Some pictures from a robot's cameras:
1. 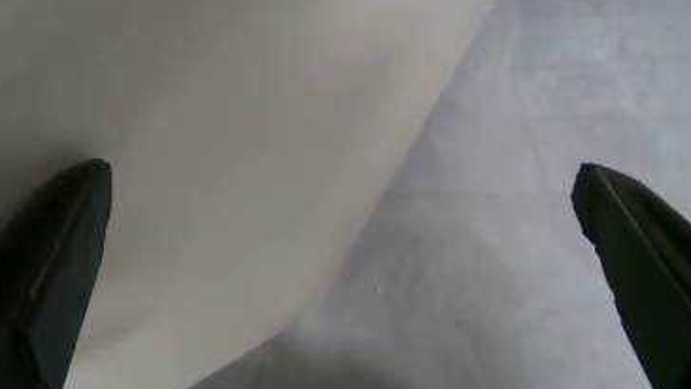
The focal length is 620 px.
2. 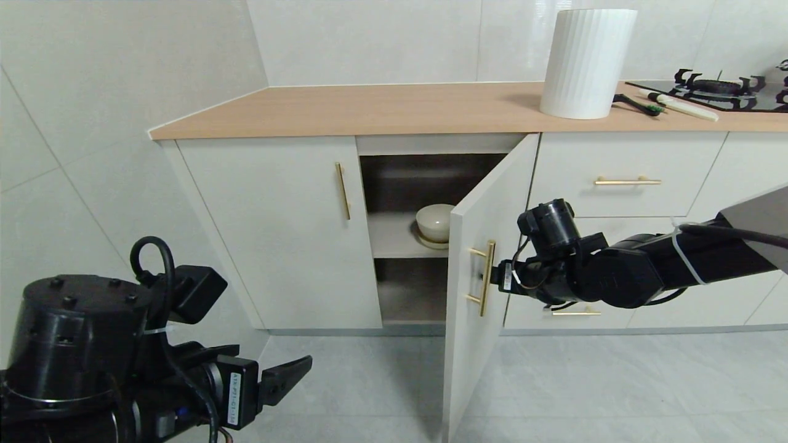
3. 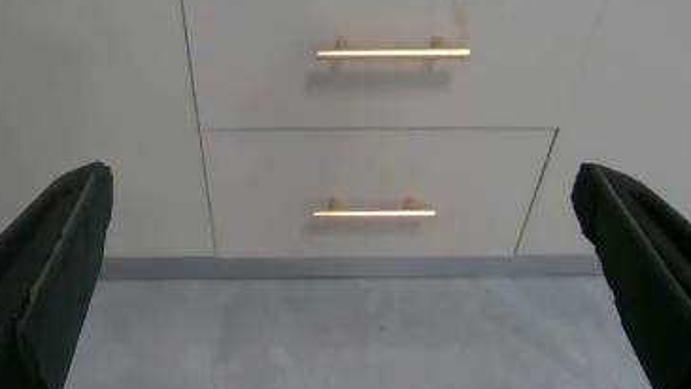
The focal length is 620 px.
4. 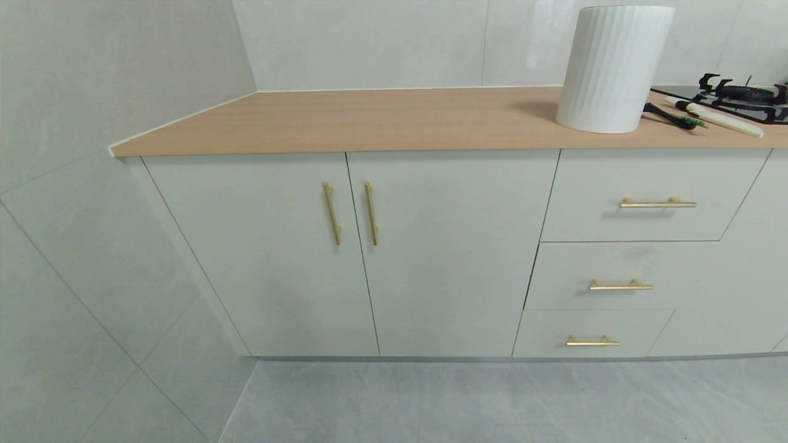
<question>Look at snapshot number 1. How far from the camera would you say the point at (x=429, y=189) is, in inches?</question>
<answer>26.6</answer>
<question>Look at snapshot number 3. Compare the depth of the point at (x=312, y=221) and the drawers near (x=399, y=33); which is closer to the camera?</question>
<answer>drawers near (x=399, y=33)</answer>
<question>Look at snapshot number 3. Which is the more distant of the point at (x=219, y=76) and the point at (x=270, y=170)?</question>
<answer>point at (x=270, y=170)</answer>
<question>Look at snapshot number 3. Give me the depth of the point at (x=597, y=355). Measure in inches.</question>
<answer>32.6</answer>
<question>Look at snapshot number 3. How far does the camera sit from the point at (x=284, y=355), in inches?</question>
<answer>31.5</answer>
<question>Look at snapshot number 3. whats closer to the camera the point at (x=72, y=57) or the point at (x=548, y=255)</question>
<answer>point at (x=72, y=57)</answer>
